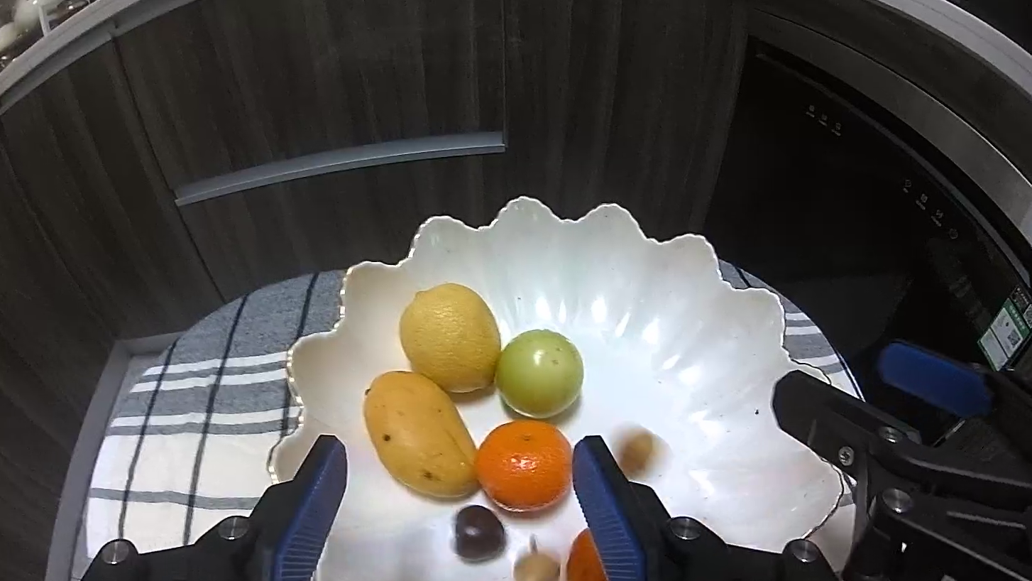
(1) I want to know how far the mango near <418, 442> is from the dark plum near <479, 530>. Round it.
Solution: Around 5 centimetres.
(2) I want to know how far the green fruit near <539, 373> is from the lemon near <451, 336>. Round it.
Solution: Around 5 centimetres.
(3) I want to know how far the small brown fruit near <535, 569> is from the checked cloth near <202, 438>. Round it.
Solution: Around 23 centimetres.
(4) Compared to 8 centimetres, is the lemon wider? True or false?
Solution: False.
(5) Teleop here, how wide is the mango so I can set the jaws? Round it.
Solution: Around 5 centimetres.
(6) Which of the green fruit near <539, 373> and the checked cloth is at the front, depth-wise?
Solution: The green fruit.
